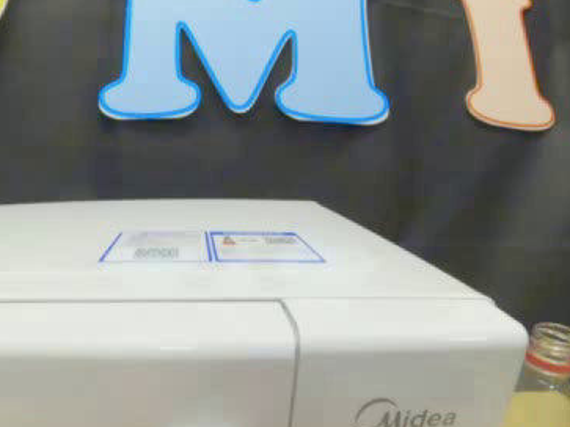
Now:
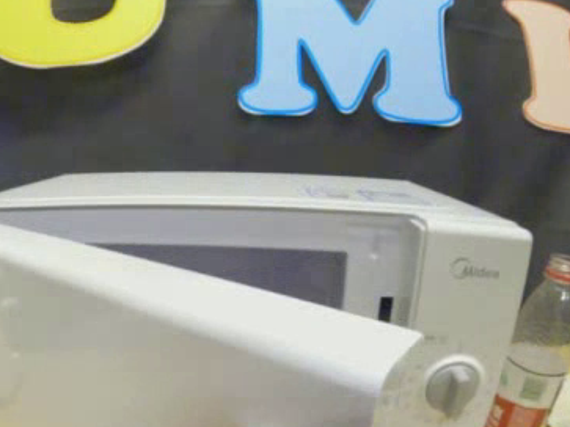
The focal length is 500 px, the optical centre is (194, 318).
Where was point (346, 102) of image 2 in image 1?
[239, 99]
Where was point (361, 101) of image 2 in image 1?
[259, 96]
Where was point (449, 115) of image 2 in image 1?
[373, 110]
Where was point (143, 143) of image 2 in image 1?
out of view
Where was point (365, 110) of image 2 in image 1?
[264, 107]
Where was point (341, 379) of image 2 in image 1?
moved
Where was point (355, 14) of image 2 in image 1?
out of view
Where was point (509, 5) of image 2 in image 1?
out of view
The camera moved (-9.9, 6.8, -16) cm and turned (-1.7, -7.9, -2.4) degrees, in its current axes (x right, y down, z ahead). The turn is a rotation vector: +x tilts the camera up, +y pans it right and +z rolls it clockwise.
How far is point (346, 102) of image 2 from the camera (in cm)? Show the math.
Match in image 1: (239, 99)
Lens distortion: too large to triangulate
Depth by eye: about 70.8 cm
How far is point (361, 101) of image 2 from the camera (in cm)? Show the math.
Match in image 1: (259, 96)
Lens distortion: too large to triangulate
Depth by eye: about 70.7 cm
